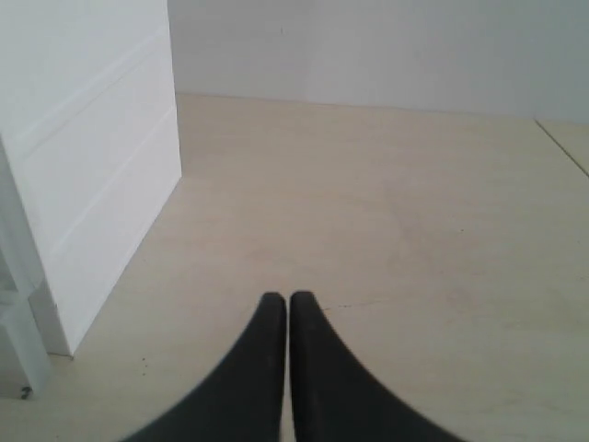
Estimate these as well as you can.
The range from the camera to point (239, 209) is 38 centimetres.
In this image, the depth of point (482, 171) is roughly 45 centimetres.
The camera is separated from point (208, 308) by 29 centimetres.
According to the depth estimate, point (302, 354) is 9 centimetres from the camera.
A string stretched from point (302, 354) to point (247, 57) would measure 52 centimetres.
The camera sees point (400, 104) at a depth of 58 centimetres.
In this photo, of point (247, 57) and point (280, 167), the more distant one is point (247, 57).
